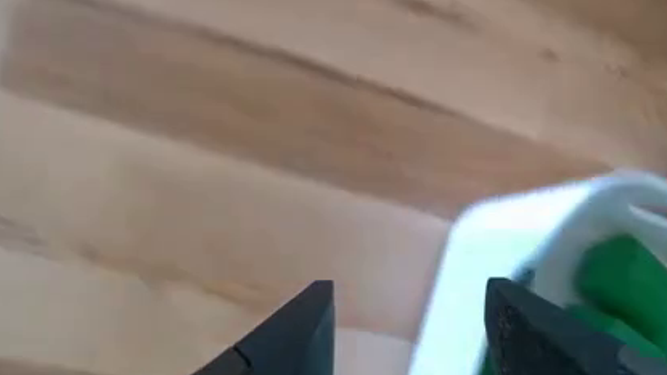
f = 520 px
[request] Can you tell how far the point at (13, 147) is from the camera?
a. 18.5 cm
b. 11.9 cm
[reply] a
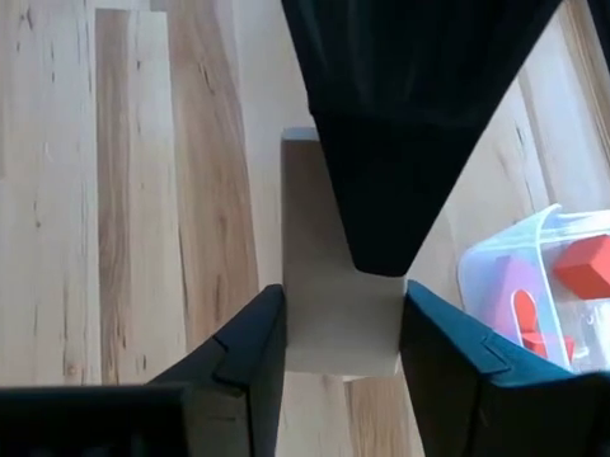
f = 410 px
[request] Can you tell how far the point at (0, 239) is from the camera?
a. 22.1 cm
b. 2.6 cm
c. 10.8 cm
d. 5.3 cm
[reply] a
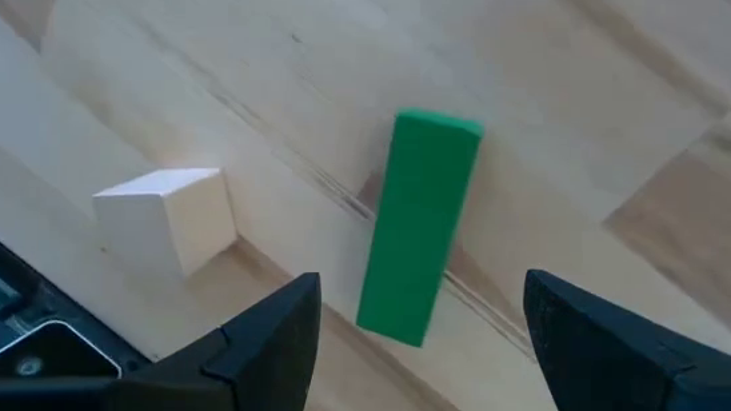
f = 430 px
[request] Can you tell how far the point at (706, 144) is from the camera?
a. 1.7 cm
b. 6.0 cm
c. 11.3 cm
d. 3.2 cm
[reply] c
